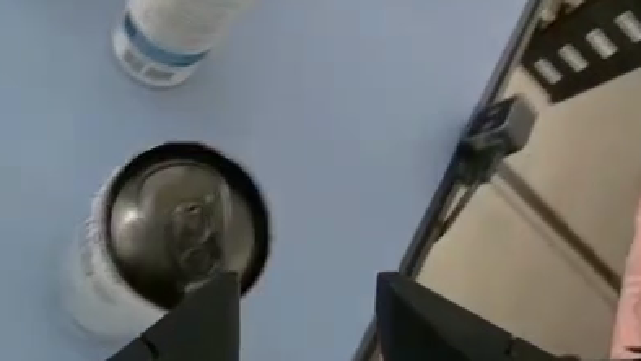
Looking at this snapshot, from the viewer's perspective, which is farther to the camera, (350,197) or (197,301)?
(350,197)

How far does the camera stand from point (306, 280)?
34.7 centimetres

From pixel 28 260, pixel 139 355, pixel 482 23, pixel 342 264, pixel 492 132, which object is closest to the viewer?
pixel 139 355

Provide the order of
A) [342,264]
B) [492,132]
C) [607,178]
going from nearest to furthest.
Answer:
1. [342,264]
2. [492,132]
3. [607,178]

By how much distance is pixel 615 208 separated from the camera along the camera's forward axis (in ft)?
5.587

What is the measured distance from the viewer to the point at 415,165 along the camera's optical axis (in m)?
0.421

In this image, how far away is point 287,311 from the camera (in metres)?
0.334

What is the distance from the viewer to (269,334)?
0.323 metres

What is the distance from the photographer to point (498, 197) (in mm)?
1467

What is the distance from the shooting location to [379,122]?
41.1 centimetres

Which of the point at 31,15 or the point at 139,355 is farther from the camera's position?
the point at 31,15

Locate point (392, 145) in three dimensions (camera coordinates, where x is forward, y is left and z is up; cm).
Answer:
(41.4, -5.4, 2.6)

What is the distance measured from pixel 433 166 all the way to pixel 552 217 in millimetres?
1258

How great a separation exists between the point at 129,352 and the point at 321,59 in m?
0.345

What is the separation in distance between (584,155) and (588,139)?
6.2 centimetres

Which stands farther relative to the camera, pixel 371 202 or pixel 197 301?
pixel 371 202

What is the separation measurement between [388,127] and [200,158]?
0.828 ft

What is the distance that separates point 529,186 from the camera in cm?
154.2

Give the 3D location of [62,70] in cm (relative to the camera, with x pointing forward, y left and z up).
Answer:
(29.0, 14.8, 6.3)

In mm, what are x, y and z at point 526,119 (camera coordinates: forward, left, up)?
(431, -158, 47)

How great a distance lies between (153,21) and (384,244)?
0.219m

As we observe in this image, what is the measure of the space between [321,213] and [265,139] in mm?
64

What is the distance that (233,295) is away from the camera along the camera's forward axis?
9.1cm
